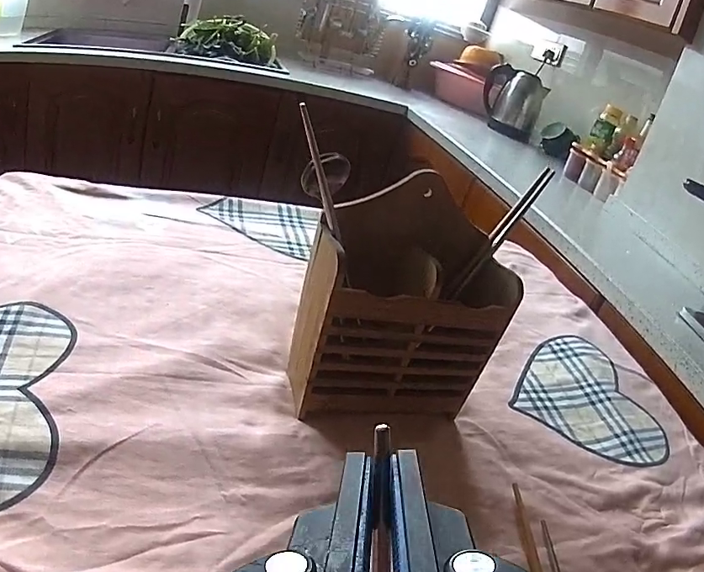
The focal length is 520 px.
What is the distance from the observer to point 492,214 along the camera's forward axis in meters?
1.026

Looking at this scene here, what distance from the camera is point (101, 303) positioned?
42.3 cm

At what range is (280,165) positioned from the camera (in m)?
1.460

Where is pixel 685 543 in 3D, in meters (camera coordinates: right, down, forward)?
(0.287, 0.216, 0.338)

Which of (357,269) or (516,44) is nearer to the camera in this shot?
(357,269)

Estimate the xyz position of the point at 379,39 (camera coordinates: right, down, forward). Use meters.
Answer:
(0.089, -0.867, 1.680)

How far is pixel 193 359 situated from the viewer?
39.6 cm

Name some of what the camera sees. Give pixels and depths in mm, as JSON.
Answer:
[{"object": "wooden utensil holder", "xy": [400, 338], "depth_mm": 363}]

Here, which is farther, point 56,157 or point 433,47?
point 433,47

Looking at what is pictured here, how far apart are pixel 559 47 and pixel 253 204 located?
1502mm

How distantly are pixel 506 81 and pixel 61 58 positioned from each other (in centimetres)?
132.7

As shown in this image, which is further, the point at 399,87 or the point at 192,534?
the point at 399,87

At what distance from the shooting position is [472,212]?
110.2 centimetres

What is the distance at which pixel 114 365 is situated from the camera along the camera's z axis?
0.365 meters

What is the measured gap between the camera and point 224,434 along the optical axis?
0.341m

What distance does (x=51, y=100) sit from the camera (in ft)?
3.807

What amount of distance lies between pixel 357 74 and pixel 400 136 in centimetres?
42.4

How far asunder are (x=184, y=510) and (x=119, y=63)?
4.104ft
